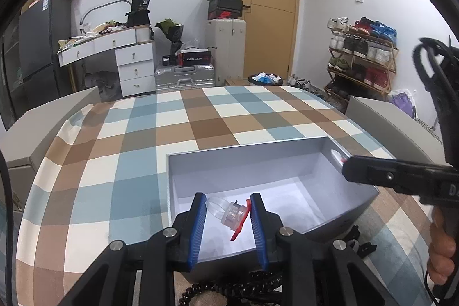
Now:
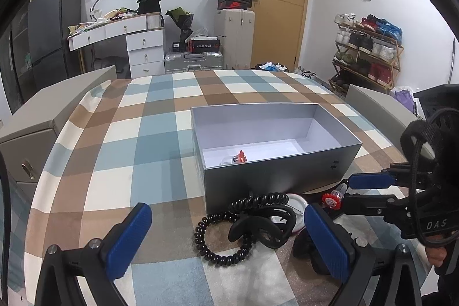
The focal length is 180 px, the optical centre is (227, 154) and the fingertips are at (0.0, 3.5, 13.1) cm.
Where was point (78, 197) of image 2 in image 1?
[58, 254]
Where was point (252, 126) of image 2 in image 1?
[245, 169]
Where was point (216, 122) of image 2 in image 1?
[199, 169]
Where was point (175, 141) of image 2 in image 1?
[155, 188]
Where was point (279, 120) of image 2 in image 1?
[280, 160]
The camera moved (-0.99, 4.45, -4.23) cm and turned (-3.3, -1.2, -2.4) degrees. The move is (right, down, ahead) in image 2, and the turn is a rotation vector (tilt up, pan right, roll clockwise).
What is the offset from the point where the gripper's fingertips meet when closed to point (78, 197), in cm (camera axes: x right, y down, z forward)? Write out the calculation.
In image 1: (58, 254)
Lens distortion: too large to triangulate
Depth by eye: about 15.6 cm
Right of the camera: about -17.9 cm
Down from the camera: about 5.2 cm
Offset = (right, down, depth) - fingertips = (-17.9, 5.2, 15.6) - (0.0, 3.5, 13.1) = (-17.9, 1.7, 2.5) cm
Is that point where the fingertips would close? no
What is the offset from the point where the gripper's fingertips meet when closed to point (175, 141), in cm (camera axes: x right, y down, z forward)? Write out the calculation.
In image 1: (155, 188)
Lens distortion: too large to triangulate
Depth by eye: about 24.7 cm
Right of the camera: about -7.4 cm
Down from the camera: about -1.9 cm
Offset = (right, down, depth) - fingertips = (-7.4, -1.9, 24.7) - (0.0, 3.5, 13.1) = (-7.4, -5.4, 11.6) cm
Is that point where the fingertips would close? no
